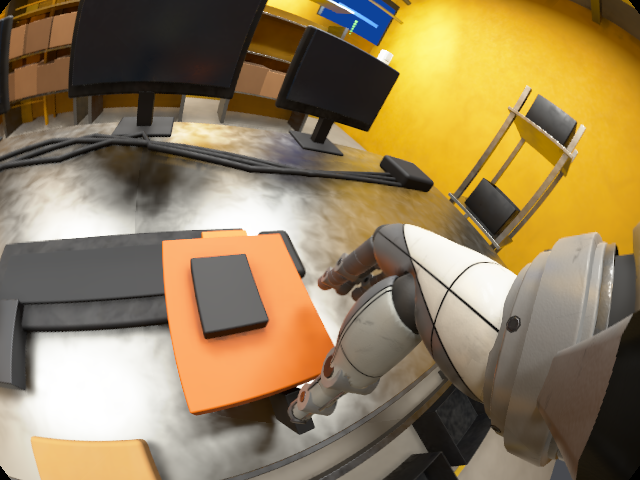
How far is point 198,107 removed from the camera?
2863 mm

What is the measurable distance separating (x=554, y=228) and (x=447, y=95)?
2359 mm

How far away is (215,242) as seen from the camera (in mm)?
252

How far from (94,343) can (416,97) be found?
13.997 ft

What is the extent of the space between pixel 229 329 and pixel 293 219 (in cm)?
41.0

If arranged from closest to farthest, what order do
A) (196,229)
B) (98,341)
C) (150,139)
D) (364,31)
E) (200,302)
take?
(200,302) → (98,341) → (196,229) → (150,139) → (364,31)

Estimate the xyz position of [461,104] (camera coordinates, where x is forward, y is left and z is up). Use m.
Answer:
(2.542, -2.008, 1.923)

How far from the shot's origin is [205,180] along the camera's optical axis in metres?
0.54

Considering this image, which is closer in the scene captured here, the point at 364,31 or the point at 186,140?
the point at 186,140

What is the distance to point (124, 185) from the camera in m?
0.41

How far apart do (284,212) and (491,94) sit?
3.41 meters

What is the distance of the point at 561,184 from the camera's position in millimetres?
1618

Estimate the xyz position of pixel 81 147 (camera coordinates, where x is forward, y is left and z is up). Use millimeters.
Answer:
(412, 726, 282)

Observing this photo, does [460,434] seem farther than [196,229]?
Yes

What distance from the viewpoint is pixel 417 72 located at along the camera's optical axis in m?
3.00

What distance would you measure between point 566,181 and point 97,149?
3648mm

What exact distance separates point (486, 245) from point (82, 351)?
1.57 m

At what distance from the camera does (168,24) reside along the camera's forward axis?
37.4 centimetres

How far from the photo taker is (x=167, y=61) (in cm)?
46.5

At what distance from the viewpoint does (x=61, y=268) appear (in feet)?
0.69

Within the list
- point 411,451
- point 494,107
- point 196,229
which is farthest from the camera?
point 494,107

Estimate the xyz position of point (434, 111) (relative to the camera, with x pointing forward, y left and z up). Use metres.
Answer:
(2.925, -1.739, 1.952)

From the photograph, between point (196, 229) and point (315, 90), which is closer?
point (196, 229)
